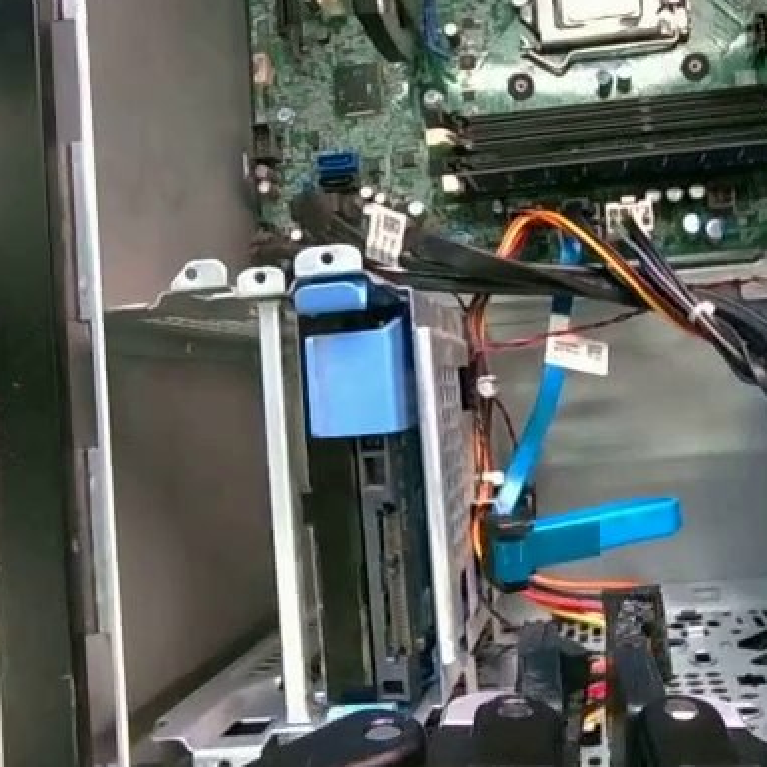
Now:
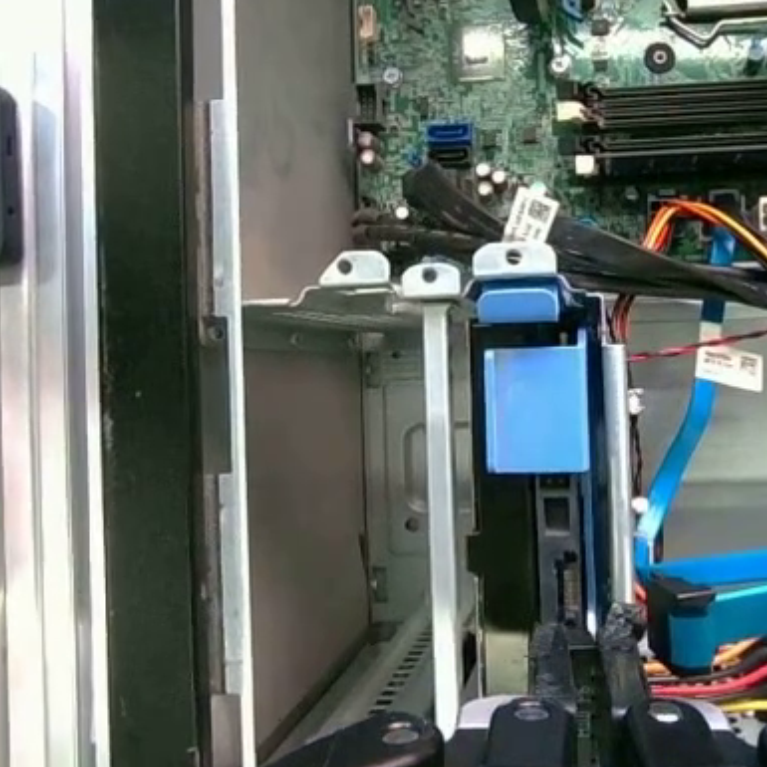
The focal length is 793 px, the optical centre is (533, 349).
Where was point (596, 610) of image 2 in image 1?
[419, 553]
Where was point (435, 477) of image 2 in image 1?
[273, 445]
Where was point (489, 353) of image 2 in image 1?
[309, 339]
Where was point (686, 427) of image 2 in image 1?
[539, 407]
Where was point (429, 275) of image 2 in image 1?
[259, 277]
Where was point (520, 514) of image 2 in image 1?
[345, 473]
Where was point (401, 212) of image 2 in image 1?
[295, 234]
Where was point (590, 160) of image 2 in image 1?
[454, 179]
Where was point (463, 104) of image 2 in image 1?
[349, 136]
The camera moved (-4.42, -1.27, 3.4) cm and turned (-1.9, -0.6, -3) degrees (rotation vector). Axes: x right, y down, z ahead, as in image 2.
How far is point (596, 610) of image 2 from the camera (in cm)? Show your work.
Same point in image 1: (419, 553)
Lens distortion: small
With the camera's turn undone = (419, 553) rotated by (1.9, 0.6, 3) degrees = (419, 519)
Shift in x = 419 - 596 = -177 px
Pixels from centre = 419 - 533 = -114 px
Depth = (focal length * move right - pixels from centre * move ahead) / shift = (793 * (-4.42) - (-114) * 3.4) / (-177) = (-3505.06 - (-387.6)) / (-177) = -3117.46 / (-177) = 17.6 cm
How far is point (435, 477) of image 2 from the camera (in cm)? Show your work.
Same point in image 1: (273, 445)
Lens distortion: small
With the camera's turn undone = (273, 445) rotated by (1.9, 0.6, 3) degrees = (279, 405)
Shift in x = 279 - 435 = -156 px
Pixels from centre = 279 - 533 = -254 px
Depth = (focal length * move right - pixels from centre * move ahead) / shift = (793 * (-4.42) - (-254) * 3.4) / (-156) = (-3505.06 - (-863.6)) / (-156) = -2641.46 / (-156) = 16.9 cm
